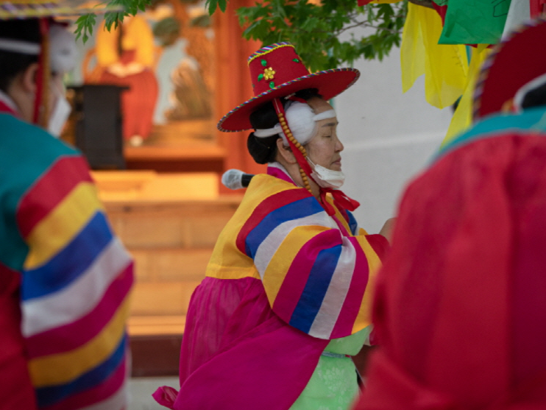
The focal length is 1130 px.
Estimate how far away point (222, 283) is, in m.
2.58
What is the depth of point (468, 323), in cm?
176.0
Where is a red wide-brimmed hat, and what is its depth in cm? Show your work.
Location: (283, 82)
Opposite edges: (217, 123), (357, 70)
Size in the image = √((357 - 217)² + (123 - 70)²) = 150 px
Actual size ≈ 35.9 cm
Distance = focal length · actual size / size in the image = 1130 · 35.9 / 150 = 270.4 cm
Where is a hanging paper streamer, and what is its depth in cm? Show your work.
Location: (431, 58)
Opposite edges: (409, 4), (450, 104)
Size in the image = √((450 - 409)² + (104 - 4)²) = 108 px
Actual size ≈ 25.3 cm
Distance = focal length · actual size / size in the image = 1130 · 25.3 / 108 = 264.7 cm
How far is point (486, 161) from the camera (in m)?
1.79
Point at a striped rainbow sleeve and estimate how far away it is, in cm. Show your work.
Location: (311, 264)
Opposite edges: (260, 204), (363, 327)
Size in the image = √((363 - 260)² + (327 - 204)²) = 160 px
Actual size ≈ 35.4 cm
Distance = focal length · actual size / size in the image = 1130 · 35.4 / 160 = 250.0 cm
